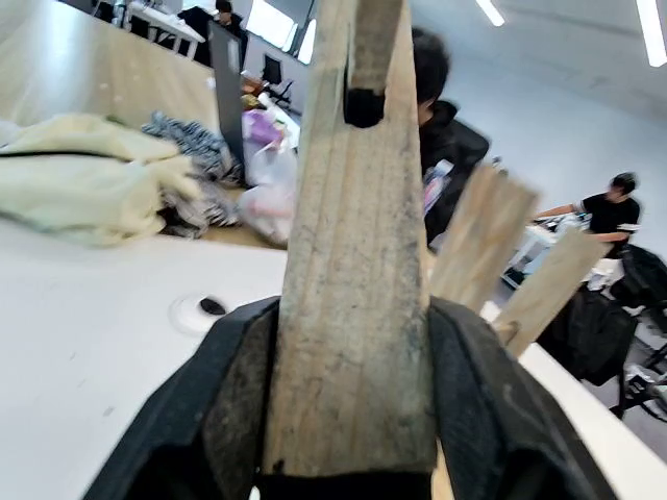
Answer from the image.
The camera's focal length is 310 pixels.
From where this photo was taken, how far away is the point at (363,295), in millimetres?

86 millimetres

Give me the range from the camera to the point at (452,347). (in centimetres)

7.0 centimetres

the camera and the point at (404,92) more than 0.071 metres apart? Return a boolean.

True

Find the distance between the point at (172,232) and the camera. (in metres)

0.415 metres

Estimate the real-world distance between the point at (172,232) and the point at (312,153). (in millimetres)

382 millimetres

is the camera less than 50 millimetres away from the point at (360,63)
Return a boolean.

False

